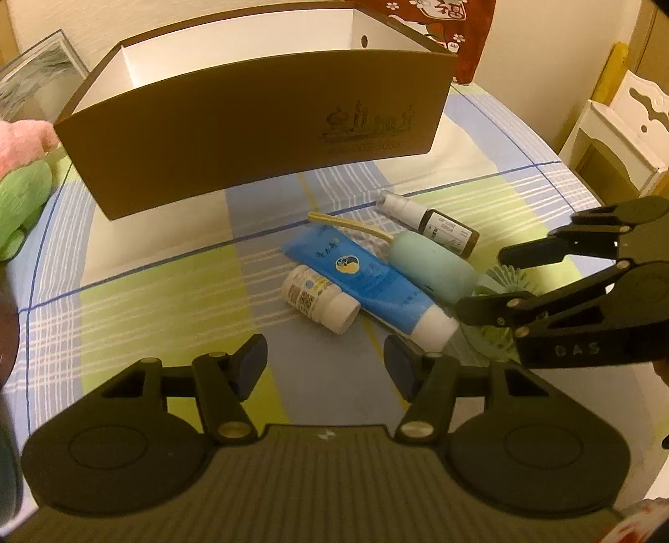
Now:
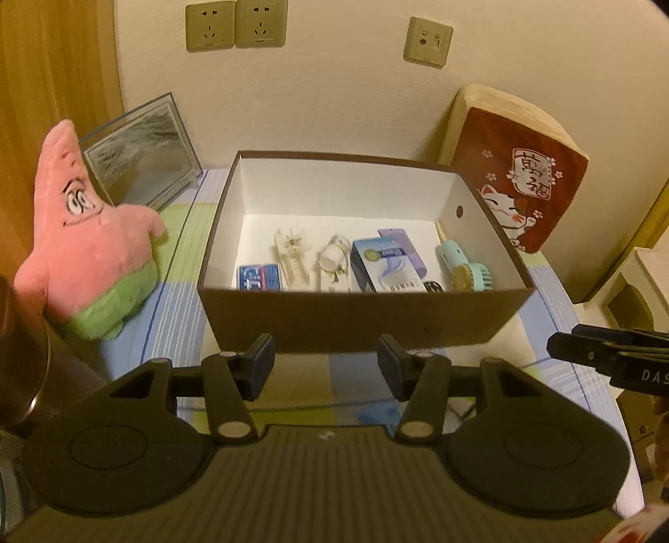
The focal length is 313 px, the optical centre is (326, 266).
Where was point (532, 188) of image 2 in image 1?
[443, 11]
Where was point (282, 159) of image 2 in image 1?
[162, 34]
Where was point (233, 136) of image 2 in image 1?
hidden
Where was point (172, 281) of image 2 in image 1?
[67, 184]
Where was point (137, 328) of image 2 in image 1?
[35, 234]
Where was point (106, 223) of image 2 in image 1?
out of view
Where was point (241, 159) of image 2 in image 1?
[123, 48]
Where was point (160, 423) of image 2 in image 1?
on the gripper
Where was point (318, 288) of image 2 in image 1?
hidden
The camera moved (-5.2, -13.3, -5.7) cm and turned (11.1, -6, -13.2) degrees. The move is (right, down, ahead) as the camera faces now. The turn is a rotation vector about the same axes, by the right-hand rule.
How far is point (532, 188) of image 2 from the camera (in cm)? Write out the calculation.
In image 1: (443, 11)
Lens distortion: too large to triangulate
Depth by eye ≈ 42.3 cm
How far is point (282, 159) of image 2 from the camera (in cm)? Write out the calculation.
In image 1: (162, 34)
Lens distortion: too large to triangulate
Depth by eye ≈ 41.6 cm
